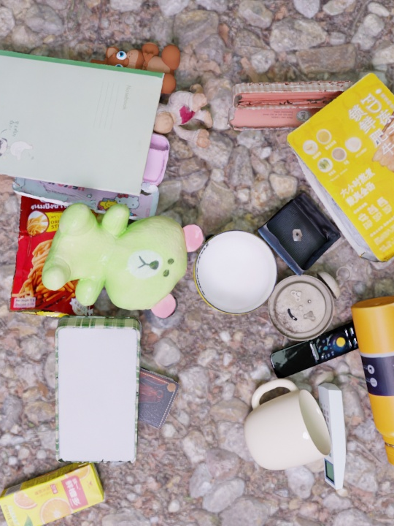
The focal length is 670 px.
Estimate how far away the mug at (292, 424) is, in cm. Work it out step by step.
Edges: (285, 378), (285, 469)
Actual size ≈ 12.6 cm
Size in pixels = 469 − 378 = 91 px
Depth = focal length × actual size ÷ size in pixels = 670 × 12.6 ÷ 91 = 92.8 cm
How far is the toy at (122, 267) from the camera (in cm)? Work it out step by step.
Edges: (52, 240), (184, 276)
Actual size ≈ 18.2 cm
Size in pixels = √((184 − 52)² + (276 − 240)²) = 137 px
Depth = focal length × actual size ÷ size in pixels = 670 × 18.2 ÷ 137 = 89.0 cm
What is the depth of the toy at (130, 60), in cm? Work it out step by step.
Edges: (92, 59), (168, 95)
Actual size ≈ 12.1 cm
Size in pixels = √((168 − 92)² + (95 − 59)²) = 84 px
Depth = focal length × actual size ÷ size in pixels = 670 × 12.1 ÷ 84 = 96.5 cm
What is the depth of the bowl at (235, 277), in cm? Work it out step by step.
Edges: (193, 270), (277, 270)
Actual size ≈ 11.9 cm
Size in pixels = 277 − 193 = 84 px
Depth = focal length × actual size ÷ size in pixels = 670 × 11.9 ÷ 84 = 94.9 cm
